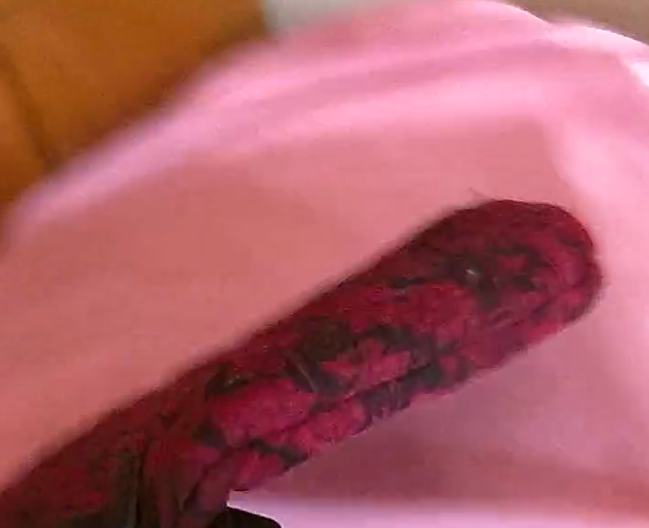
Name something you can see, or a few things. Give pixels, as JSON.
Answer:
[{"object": "sleeve", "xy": [436, 315]}]

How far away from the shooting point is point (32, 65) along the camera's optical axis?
40.8 centimetres

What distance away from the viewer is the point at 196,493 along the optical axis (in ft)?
0.302

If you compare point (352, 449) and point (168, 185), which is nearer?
point (352, 449)

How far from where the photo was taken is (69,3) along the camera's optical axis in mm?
420

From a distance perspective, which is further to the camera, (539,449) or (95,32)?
(95,32)

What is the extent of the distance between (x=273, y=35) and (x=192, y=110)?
23.2 centimetres

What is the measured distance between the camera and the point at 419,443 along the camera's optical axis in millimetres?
223

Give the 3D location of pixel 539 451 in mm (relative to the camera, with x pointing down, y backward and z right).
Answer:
(71, -211, 91)

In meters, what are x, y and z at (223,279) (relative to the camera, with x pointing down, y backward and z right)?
(0.009, -0.317, -0.057)

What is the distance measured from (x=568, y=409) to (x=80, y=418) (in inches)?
9.06

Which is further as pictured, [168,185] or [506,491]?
[168,185]

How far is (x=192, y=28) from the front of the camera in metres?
0.554

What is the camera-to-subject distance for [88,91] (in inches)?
18.28

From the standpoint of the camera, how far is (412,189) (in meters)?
0.345

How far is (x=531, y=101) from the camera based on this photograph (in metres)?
0.382

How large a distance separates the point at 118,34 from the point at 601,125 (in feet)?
1.354
